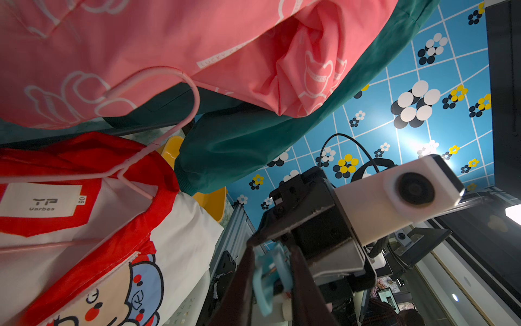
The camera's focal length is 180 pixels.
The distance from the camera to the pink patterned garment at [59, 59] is 9.8 centimeters.
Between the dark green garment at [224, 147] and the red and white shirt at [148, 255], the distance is 16.8 centimeters.
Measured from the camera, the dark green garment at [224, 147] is 26.1 centimeters away.
